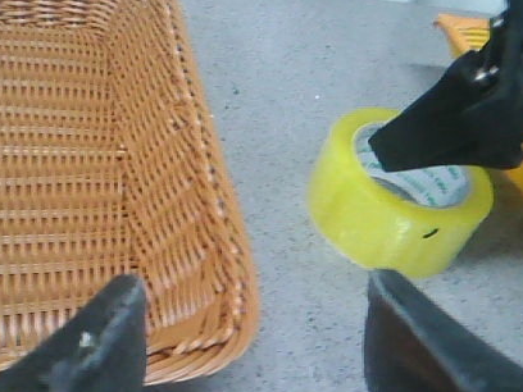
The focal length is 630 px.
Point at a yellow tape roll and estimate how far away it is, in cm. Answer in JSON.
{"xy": [409, 220], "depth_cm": 35.6}
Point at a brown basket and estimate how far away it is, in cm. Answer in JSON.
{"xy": [32, 153], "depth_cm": 35.6}
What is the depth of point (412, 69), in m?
0.589
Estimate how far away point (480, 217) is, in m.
0.372
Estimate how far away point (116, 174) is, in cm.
36.1
